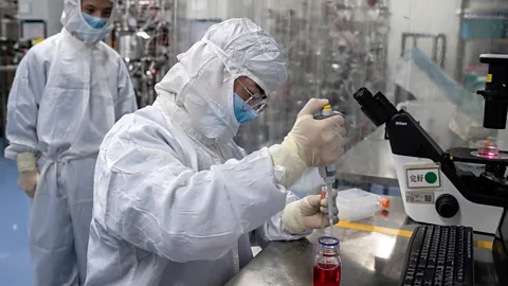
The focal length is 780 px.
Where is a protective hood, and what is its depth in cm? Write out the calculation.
Pixel: (219, 76)
Opposite edges: (173, 120), (268, 34)
Apparent size = √((268 - 173)² + (120 - 34)²) = 128 px
True size ≈ 30.1 cm
Distance = focal length · true size / apparent size = 780 · 30.1 / 128 = 183.4 cm
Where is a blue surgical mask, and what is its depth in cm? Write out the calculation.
Pixel: (240, 110)
Opposite edges: (233, 92), (250, 120)
Apparent size = √((250 - 233)² + (120 - 92)²) = 33 px
True size ≈ 7.8 cm
Distance = focal length · true size / apparent size = 780 · 7.8 / 33 = 184.4 cm
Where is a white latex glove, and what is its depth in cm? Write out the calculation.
Pixel: (310, 142)
Opposite edges: (285, 184), (334, 115)
Apparent size = √((334 - 285)² + (184 - 115)²) = 85 px
True size ≈ 18.9 cm
Distance = focal length · true size / apparent size = 780 · 18.9 / 85 = 173.4 cm
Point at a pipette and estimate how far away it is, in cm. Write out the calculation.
Pixel: (329, 168)
Opposite edges: (327, 105), (331, 235)
Apparent size = √((331 - 327)² + (235 - 105)²) = 130 px
True size ≈ 30.6 cm
Distance = focal length · true size / apparent size = 780 · 30.6 / 130 = 183.6 cm
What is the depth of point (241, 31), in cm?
183.2
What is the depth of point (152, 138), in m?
1.748
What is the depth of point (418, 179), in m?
2.183
